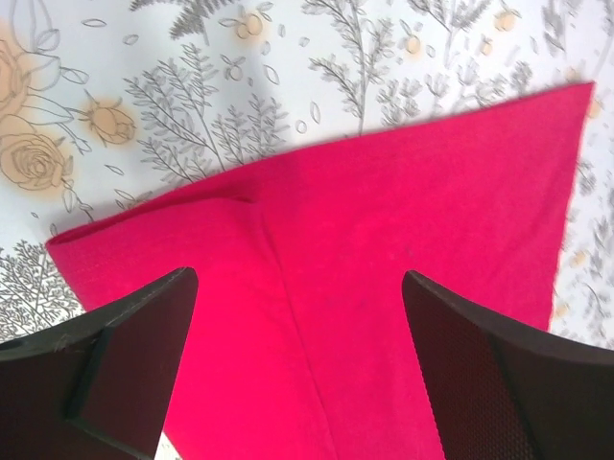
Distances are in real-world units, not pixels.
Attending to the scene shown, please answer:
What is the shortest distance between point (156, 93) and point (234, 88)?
0.038 m

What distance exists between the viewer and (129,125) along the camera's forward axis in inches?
7.08

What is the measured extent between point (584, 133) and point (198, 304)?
31.4 centimetres

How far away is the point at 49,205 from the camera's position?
181 mm

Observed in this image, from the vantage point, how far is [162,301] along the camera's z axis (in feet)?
0.385

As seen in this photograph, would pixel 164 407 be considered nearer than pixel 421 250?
Yes

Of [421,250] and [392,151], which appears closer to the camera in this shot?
[392,151]

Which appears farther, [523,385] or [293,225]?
[293,225]

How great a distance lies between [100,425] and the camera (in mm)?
82

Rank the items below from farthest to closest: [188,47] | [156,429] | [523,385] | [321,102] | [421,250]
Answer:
[421,250], [321,102], [188,47], [156,429], [523,385]

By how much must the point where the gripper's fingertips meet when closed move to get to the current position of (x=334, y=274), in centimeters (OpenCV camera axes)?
(2.5, 1.0, 10.5)

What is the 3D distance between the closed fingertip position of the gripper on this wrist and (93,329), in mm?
79

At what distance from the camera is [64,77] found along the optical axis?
0.539 ft

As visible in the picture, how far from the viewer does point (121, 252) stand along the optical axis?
200 mm

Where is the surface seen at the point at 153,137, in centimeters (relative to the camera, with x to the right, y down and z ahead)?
(-7.2, -4.8, 18.6)

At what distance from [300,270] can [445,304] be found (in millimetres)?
144

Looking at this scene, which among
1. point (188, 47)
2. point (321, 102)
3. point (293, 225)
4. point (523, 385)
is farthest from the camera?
point (293, 225)

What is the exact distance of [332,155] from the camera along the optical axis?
0.222m

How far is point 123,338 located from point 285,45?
16.2 centimetres

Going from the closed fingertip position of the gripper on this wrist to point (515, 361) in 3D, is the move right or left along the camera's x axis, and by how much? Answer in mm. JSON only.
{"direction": "right", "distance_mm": 43}

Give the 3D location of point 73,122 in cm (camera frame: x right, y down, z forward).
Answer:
(-10.4, -5.1, 17.2)

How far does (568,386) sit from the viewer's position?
5.7cm

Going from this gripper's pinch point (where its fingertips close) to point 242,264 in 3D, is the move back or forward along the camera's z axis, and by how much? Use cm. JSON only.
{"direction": "forward", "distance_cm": 7.8}

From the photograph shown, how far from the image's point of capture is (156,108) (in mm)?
182

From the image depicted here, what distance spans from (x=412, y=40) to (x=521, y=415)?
20.5 cm

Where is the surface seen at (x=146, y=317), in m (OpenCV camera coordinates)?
(-0.043, 0.024, 0.105)

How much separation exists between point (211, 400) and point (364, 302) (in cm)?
12.5
